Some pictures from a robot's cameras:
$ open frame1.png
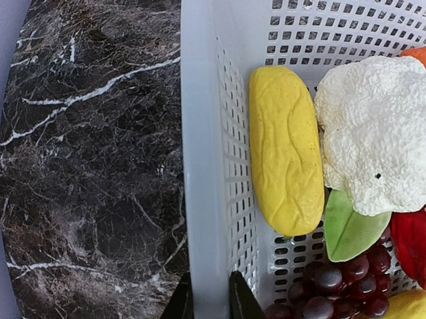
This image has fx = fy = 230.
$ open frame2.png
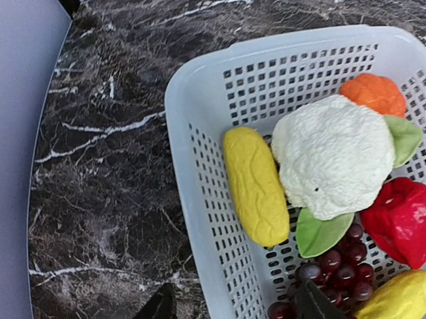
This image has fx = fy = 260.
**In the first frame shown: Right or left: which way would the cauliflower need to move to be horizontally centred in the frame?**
left

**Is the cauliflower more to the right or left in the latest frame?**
right

